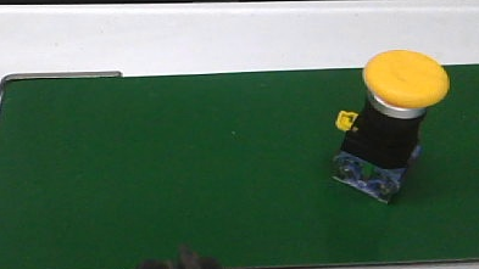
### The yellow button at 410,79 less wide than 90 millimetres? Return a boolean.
true

